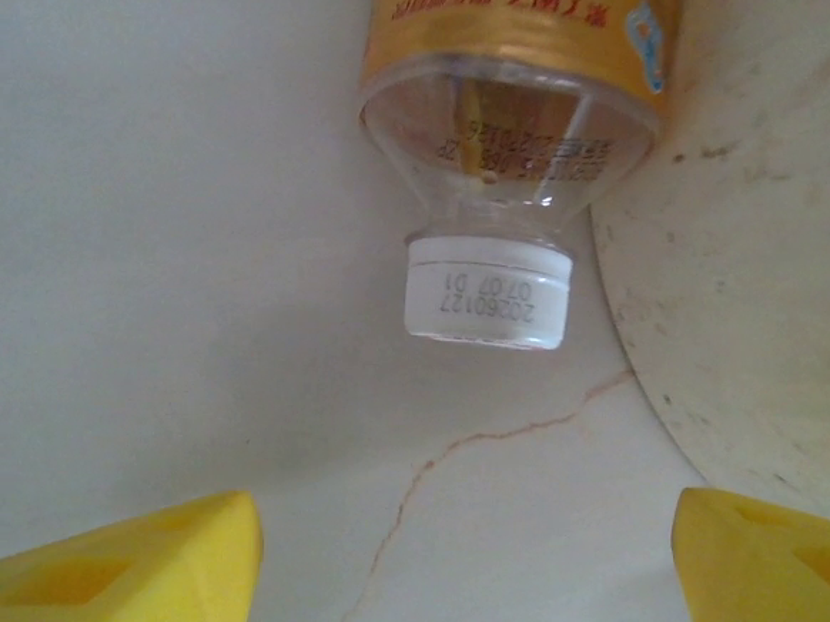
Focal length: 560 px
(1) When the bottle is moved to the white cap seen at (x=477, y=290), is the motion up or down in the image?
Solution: down
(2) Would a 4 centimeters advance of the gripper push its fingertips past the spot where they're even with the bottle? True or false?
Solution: true
